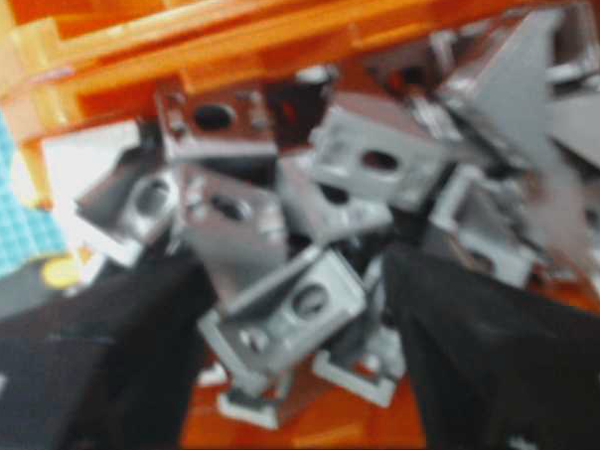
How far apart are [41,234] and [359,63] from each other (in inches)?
12.13

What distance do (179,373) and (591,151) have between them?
4.46 inches

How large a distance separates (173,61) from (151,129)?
1.10 inches

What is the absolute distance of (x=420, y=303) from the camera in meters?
0.119

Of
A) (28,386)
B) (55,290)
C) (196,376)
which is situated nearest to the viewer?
(28,386)

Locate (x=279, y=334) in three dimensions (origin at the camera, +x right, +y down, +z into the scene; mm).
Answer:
(-5, 25, 150)

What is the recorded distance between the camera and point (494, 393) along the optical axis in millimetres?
83

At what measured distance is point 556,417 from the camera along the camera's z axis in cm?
7.7

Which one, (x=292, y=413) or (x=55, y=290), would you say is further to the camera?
(x=55, y=290)

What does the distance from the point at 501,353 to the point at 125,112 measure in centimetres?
10.1

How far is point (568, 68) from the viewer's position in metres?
0.162

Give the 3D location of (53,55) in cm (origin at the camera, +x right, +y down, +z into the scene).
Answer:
(-4.9, -3.3, 12.7)

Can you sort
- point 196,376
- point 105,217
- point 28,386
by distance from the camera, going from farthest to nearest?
point 105,217, point 196,376, point 28,386

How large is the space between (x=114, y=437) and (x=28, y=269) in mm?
146

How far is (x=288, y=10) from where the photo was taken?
5.07 inches

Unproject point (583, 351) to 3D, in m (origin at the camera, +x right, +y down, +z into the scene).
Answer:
(0.035, 0.016, 0.080)

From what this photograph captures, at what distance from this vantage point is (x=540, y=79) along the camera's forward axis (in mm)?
147

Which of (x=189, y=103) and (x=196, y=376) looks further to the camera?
(x=189, y=103)

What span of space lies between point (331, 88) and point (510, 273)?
0.225 ft

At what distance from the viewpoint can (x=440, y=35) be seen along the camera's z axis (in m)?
0.162

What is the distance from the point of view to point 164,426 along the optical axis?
0.116 metres

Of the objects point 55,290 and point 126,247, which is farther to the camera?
point 55,290

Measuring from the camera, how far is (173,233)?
5.96 inches
